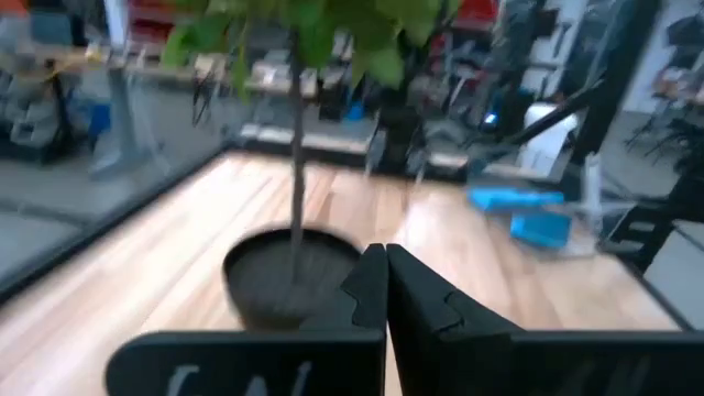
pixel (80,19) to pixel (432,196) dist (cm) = 244
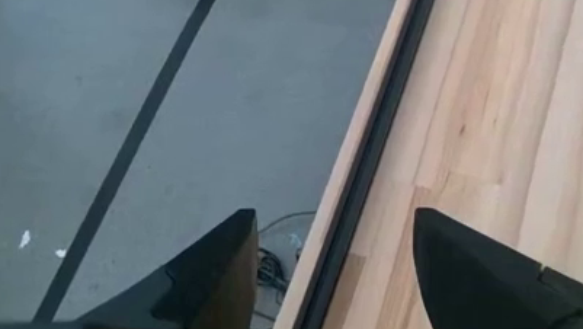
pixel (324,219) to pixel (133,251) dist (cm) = 119
